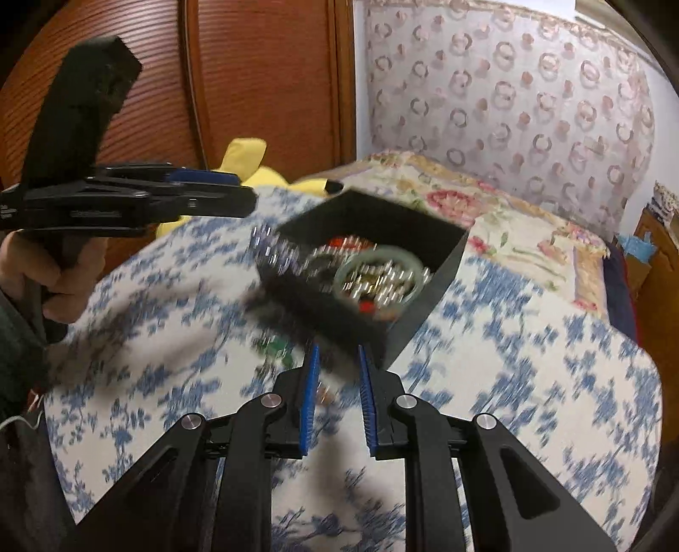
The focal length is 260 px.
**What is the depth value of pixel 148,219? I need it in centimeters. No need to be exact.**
About 9 cm

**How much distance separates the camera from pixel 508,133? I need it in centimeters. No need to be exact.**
About 131 cm

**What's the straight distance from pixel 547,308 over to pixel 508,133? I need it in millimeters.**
About 1855 mm

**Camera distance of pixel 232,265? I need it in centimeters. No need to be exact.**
About 27 cm

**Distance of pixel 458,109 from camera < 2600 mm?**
Yes

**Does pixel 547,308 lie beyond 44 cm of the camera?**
No

